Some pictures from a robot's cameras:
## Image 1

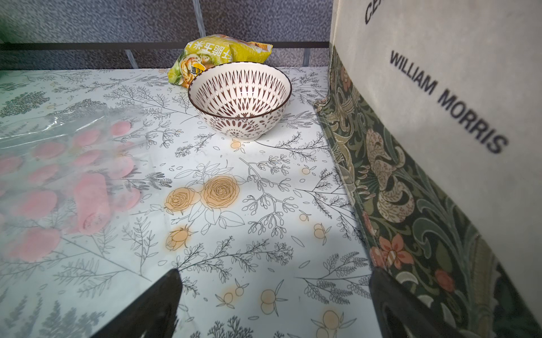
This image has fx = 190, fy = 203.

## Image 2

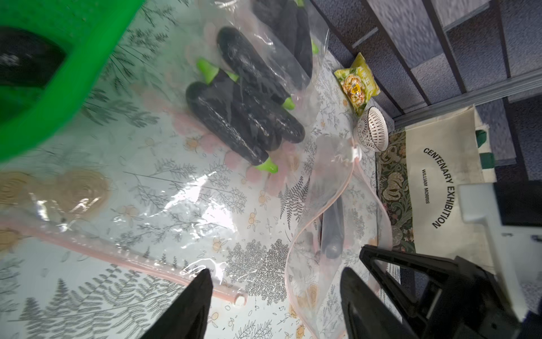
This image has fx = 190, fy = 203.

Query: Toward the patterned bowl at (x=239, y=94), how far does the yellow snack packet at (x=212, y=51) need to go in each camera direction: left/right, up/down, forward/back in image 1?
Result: 5 cm to the right, 7 cm down, 2 cm back
